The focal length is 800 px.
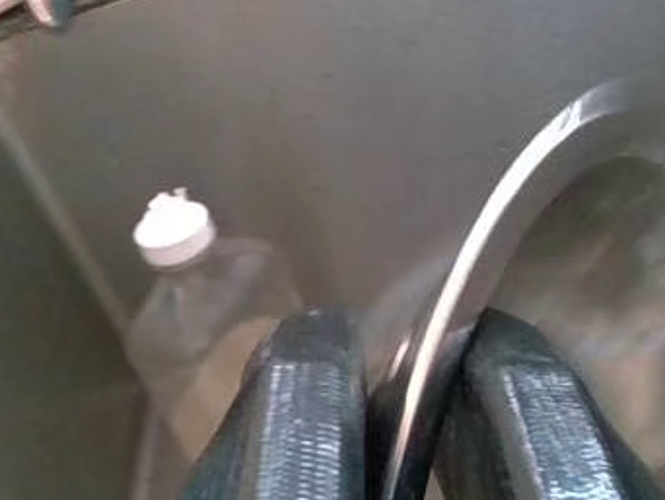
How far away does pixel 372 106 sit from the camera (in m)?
0.37

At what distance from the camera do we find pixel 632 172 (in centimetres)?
14.7

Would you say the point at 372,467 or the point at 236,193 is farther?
the point at 236,193

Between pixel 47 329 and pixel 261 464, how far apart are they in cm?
32.1

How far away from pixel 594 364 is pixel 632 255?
2.4cm

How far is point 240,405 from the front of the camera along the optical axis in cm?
7.3

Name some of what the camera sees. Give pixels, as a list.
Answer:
- clear plastic bottle (199, 310)

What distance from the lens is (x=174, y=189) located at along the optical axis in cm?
39.1

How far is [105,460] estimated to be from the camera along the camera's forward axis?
1.230ft

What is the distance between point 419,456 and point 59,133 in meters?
0.33

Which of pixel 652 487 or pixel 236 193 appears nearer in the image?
pixel 652 487

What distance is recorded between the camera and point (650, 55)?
0.37m

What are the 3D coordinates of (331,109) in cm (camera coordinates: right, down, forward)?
(0.0, -6.7, 37.3)

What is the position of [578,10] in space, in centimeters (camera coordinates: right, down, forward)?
(11.2, -10.9, 35.5)

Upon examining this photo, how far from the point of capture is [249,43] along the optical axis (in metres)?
0.35

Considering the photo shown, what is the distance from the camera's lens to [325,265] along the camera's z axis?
42.3 centimetres

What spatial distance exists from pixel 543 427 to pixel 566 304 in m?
0.09

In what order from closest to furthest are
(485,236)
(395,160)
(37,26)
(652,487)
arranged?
(652,487) < (485,236) < (37,26) < (395,160)
